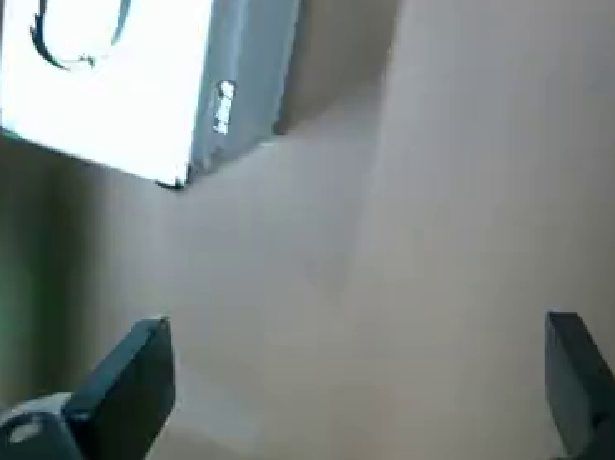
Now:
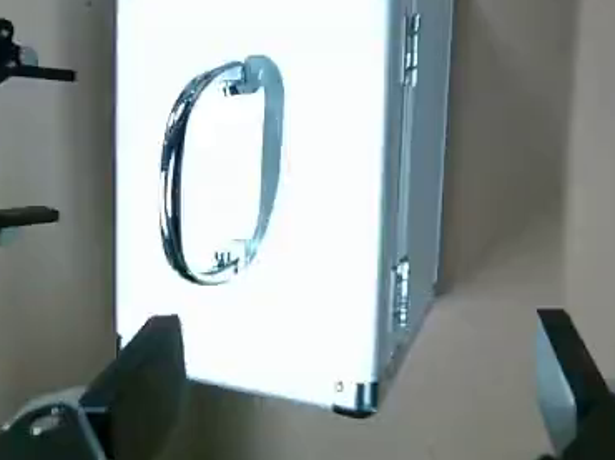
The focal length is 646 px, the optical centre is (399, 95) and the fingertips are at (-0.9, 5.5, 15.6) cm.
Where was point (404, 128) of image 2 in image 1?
out of view
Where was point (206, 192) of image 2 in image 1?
out of view
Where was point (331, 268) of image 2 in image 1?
[165, 74]
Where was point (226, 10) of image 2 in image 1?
out of view
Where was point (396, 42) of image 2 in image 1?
out of view
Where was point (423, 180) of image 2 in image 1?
[263, 29]
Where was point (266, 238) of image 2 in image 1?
[118, 44]
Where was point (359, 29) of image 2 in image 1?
out of view
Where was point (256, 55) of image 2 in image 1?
out of view
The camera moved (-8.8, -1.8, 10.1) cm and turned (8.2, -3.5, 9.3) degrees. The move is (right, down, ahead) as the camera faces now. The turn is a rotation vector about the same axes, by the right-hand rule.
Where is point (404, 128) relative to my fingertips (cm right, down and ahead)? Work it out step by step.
Same point in image 1: out of view, so can't triangulate
Depth ≈ 34.1 cm
Right of the camera = (x - centre x) * depth / focal length = (404 - 399) * 34.1 / 646 = 0.3 cm
Down from the camera = (y - centre y) * depth / focal length = (128 - 95) * 34.1 / 646 = 1.7 cm
From the fingertips = (right, down, depth) - fingertips = (0.3, 1.7, 34.1) - (-0.9, 5.5, 15.6) = (1.2, -3.8, 18.5) cm
Between the fingers? no
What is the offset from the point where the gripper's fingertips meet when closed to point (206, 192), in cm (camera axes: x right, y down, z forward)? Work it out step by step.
Same point in image 1: out of view, so can't triangulate
Depth ≈ 33.3 cm
Right of the camera = (x - centre x) * depth / focal length = (206 - 399) * 33.3 / 646 = -9.9 cm
Down from the camera = (y - centre y) * depth / focal length = (192 - 95) * 33.3 / 646 = 5.0 cm
From the fingertips = (right, down, depth) - fingertips = (-9.9, 5.0, 33.3) - (-0.9, 5.5, 15.6) = (-9.0, -0.5, 17.7) cm
Between the fingers? no
